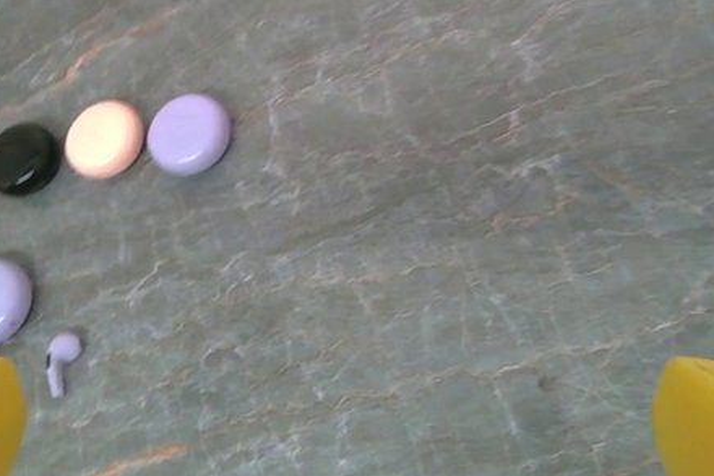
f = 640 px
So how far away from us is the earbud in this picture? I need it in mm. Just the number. 341
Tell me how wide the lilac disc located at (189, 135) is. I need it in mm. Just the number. 49
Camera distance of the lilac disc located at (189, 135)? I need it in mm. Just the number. 364
